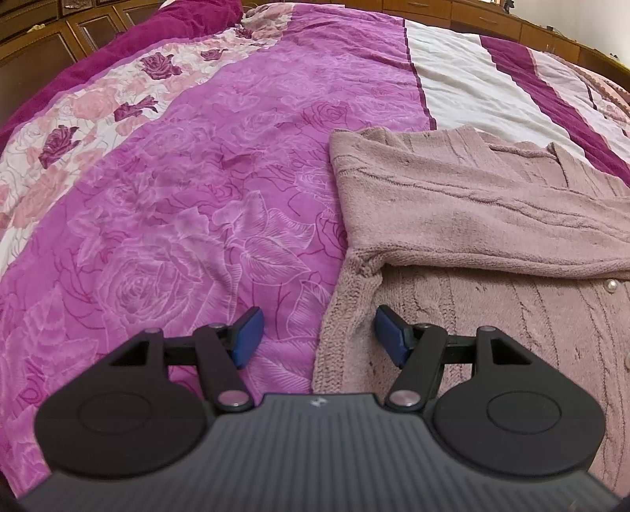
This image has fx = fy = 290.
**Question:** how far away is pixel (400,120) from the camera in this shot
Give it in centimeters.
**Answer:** Approximately 33.8 centimeters.

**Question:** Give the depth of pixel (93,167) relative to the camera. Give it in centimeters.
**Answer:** Approximately 27.5 centimeters.

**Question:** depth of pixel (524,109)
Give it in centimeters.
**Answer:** Approximately 42.3 centimeters.

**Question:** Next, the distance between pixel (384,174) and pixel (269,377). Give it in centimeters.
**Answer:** Approximately 17.4 centimeters.

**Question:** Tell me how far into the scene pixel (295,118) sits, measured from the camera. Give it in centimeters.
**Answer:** Approximately 31.8 centimeters.

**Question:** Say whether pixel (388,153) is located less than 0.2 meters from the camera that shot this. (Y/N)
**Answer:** N.

